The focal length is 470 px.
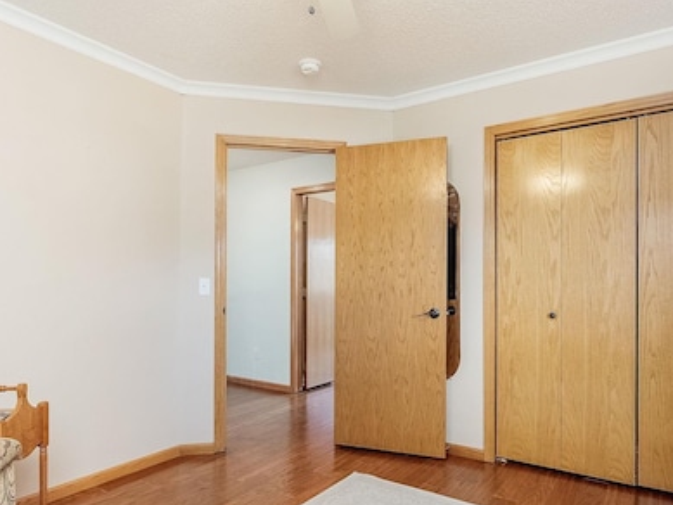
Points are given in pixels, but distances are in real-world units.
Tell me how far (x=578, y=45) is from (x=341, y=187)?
1.60 meters

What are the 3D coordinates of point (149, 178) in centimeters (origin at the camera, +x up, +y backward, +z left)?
(44, -293, 113)

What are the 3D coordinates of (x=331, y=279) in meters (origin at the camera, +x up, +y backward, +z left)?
(-0.31, -5.17, 0.05)

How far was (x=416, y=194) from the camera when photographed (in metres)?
3.01

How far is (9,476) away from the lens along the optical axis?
1396 millimetres

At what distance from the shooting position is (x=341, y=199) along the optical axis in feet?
10.7

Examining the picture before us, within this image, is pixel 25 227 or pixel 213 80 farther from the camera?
pixel 213 80

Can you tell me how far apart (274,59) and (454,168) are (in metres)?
1.30

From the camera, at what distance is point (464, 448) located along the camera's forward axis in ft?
9.49

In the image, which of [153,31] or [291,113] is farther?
[291,113]

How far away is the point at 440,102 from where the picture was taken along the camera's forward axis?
3173 millimetres

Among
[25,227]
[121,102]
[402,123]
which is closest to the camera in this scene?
[25,227]

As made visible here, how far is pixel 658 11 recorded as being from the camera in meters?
2.23

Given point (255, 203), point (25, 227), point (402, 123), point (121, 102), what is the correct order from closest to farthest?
point (25, 227) → point (121, 102) → point (402, 123) → point (255, 203)

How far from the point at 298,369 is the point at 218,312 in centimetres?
183

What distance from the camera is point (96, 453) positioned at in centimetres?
254

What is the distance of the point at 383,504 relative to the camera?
2.22 m

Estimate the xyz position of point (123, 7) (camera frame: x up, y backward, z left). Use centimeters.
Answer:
(113, -231, 99)

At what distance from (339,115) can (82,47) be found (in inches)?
61.2

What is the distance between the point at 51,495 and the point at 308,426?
177 cm

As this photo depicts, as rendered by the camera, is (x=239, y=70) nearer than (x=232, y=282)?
Yes

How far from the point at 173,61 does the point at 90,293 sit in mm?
1414

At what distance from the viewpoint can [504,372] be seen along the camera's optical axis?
2.82 meters
